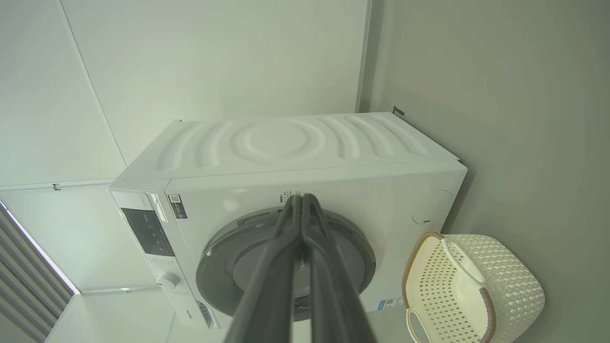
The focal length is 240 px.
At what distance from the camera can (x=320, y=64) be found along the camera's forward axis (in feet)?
3.242

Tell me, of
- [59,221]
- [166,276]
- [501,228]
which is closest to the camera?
[501,228]

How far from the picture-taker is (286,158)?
21.91 inches

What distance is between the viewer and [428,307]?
0.610 m

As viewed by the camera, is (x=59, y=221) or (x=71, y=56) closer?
(x=71, y=56)

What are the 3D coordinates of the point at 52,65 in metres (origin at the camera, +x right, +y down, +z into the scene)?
(-0.949, -0.399, 0.843)

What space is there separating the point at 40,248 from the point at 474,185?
78.30 inches

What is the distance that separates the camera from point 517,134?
44.2cm

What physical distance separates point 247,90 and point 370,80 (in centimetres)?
54.4

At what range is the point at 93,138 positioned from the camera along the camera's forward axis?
0.993 m

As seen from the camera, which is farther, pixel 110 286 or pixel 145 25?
pixel 110 286

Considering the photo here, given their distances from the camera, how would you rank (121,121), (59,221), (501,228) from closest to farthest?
(501,228), (121,121), (59,221)

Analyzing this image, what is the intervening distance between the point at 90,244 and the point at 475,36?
1.849 meters

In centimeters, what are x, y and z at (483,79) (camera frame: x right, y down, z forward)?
(40.3, -20.2, 51.3)

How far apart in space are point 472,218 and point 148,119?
1213 millimetres

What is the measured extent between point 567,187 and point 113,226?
1.676 m

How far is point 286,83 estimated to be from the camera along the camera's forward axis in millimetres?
1008

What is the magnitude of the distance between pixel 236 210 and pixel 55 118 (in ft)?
3.350

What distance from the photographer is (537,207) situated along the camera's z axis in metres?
0.410

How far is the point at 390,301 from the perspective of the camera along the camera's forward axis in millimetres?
807

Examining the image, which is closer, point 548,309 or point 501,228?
point 548,309

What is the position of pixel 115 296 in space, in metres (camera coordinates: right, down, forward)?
(-1.140, 0.769, 1.389)

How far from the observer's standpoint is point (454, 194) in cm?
56.7
